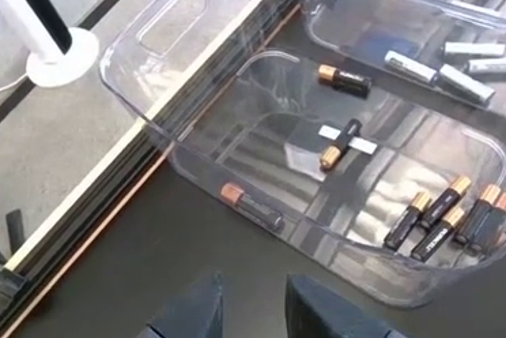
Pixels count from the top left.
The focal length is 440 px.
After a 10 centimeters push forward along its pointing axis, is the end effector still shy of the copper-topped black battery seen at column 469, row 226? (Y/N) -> Y
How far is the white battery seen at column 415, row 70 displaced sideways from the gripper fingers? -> right 15 centimeters
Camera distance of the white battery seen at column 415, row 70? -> 34 centimeters
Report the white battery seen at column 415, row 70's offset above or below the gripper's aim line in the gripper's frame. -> up 5 centimeters
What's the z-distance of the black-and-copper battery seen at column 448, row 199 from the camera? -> 29 centimeters
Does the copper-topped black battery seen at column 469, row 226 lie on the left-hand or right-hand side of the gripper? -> right
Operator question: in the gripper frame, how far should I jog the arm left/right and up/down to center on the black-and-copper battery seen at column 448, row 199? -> right 15 centimeters and down 3 centimeters
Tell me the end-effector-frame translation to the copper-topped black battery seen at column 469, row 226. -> right 16 centimeters, down 5 centimeters and forward 17 centimeters
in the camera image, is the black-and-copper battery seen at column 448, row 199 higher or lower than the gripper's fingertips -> higher
